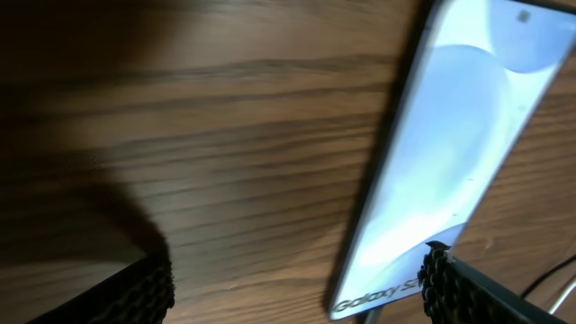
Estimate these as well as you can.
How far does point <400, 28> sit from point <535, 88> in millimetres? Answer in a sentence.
I'd say 70 millimeters.
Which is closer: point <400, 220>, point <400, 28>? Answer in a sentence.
It looks like point <400, 28> is nearer.
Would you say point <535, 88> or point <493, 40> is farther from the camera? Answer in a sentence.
Point <535, 88>, it's more distant.
